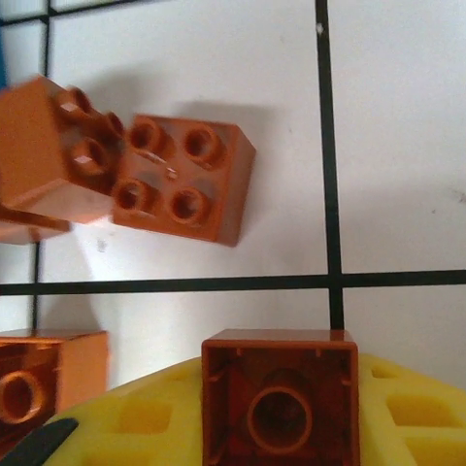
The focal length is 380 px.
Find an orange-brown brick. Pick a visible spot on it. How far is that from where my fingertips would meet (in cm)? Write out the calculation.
Where the fingertips would meet: pixel (279, 378), depth ≈ 9.3 cm
Orange-brown brick: pixel (185, 169), depth ≈ 10.1 cm
Ahead = object depth - fingertip depth = 10.1 - 9.3 = 0.8 cm
Right of the fingertips ≈ -2.4 cm
Down from the fingertips ≈ -5.2 cm
Total distance = √(ahead² + right² + down²) = √(0.8² + (-2.4)² + (-5.2)²) = 5.8 cm
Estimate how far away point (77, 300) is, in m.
0.125
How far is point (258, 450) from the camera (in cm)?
8.2
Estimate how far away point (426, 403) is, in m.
0.070
